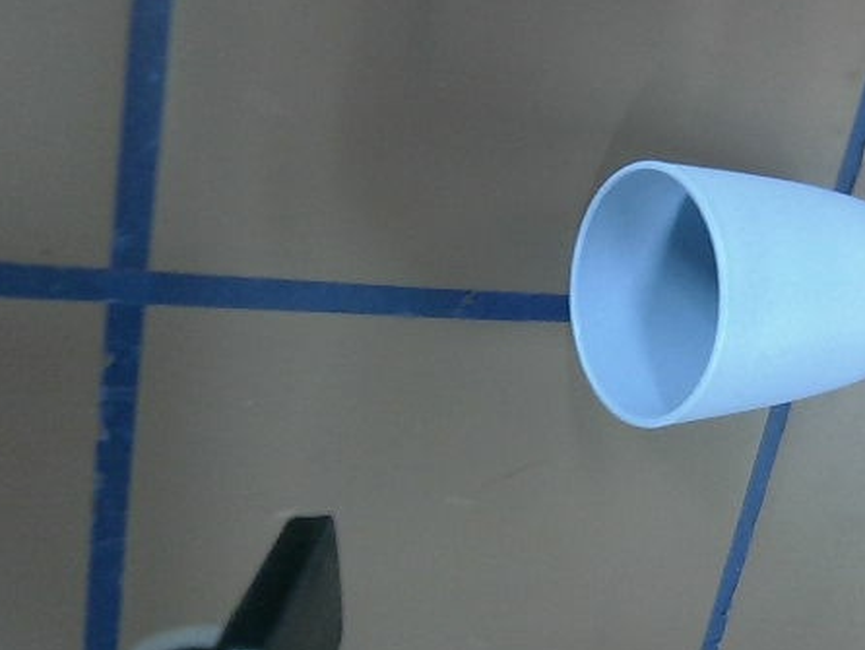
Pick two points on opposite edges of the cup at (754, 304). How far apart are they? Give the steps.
True span ≈ 6.7 cm
Edges: (741, 409), (770, 178)
Span in pixels = √((770 − 741)² + (409 − 178)²) = 233 px
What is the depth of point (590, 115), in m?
0.293
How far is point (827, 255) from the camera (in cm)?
25.3
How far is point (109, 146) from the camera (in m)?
0.241
